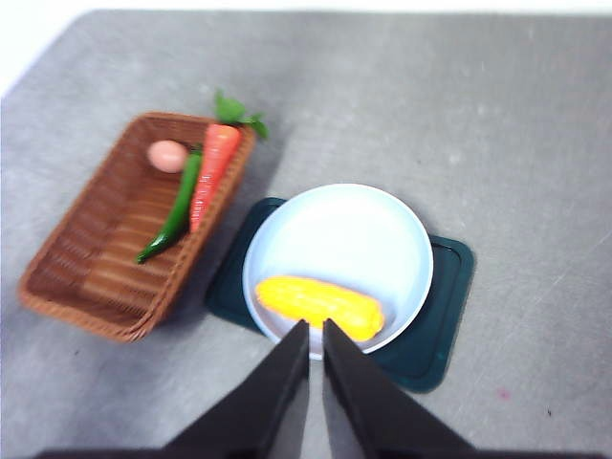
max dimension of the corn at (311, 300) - 5.2 inches.
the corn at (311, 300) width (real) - 1.6 inches.
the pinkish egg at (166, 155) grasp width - 2.0 inches.
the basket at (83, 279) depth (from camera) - 21.0 inches.
